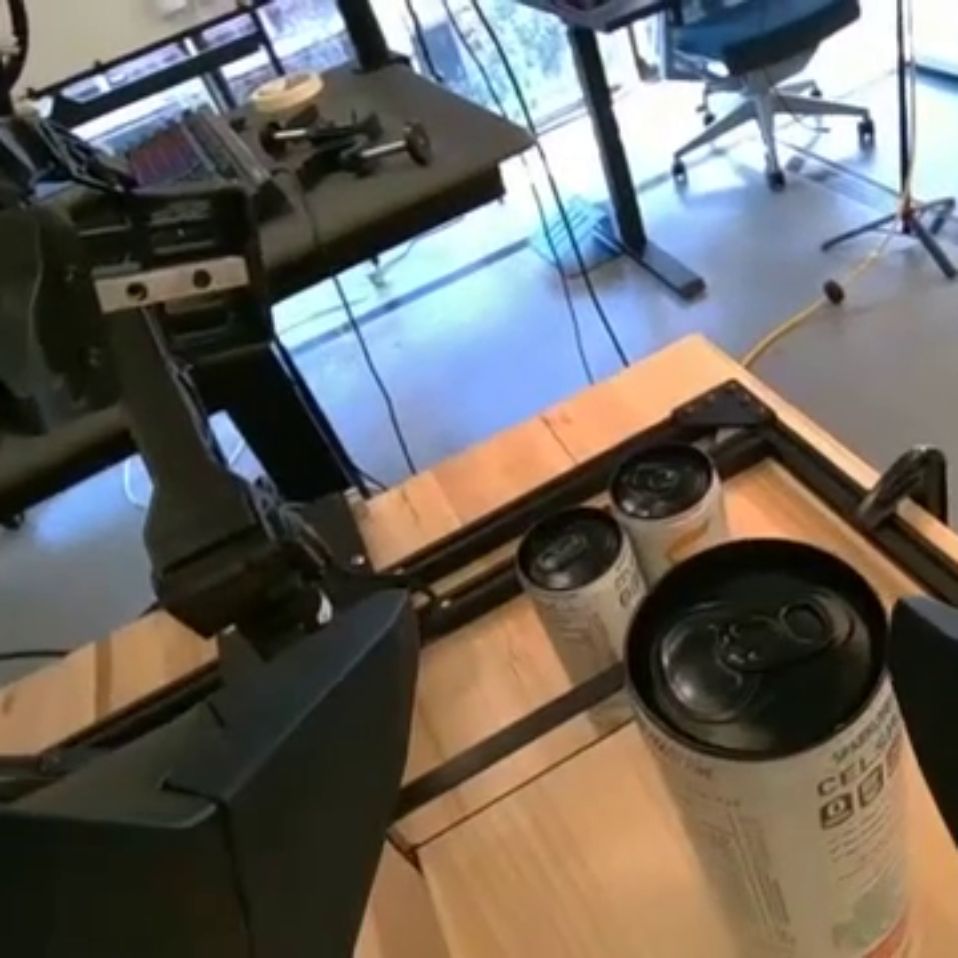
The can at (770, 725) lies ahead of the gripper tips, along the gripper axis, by 4.1 cm.
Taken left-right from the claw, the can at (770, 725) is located 2.3 cm to the right.
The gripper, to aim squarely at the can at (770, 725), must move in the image down.
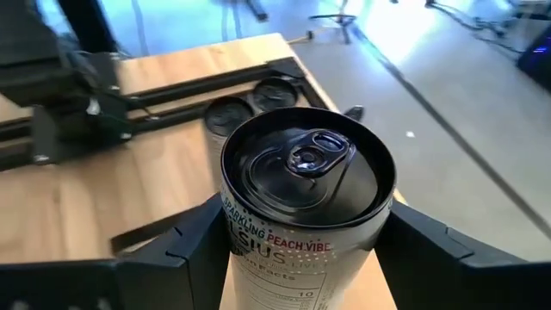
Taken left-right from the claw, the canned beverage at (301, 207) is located 0.5 cm to the left.
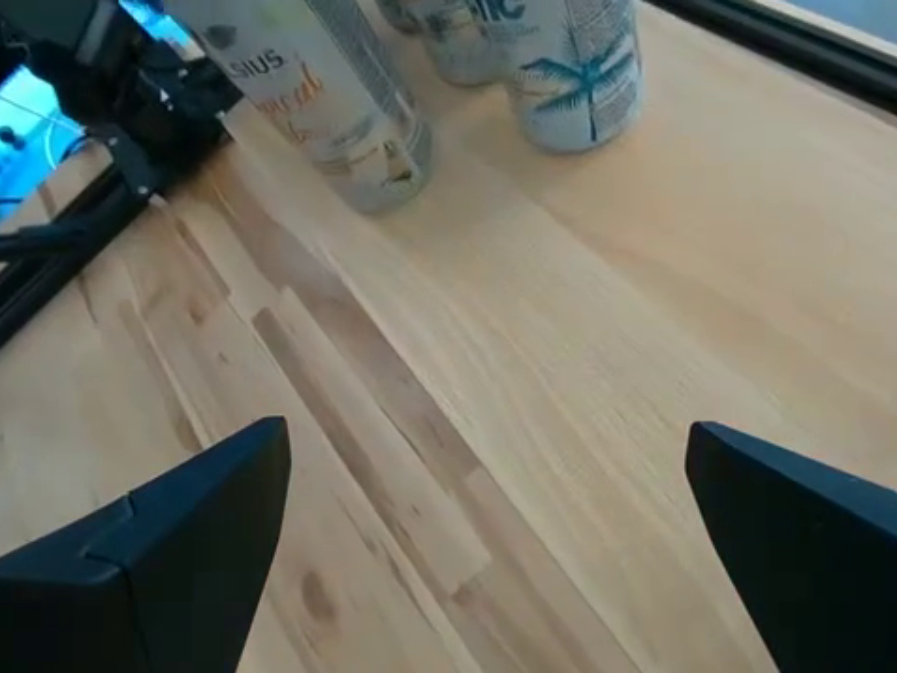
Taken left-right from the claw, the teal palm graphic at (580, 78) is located 3.9 cm to the right.
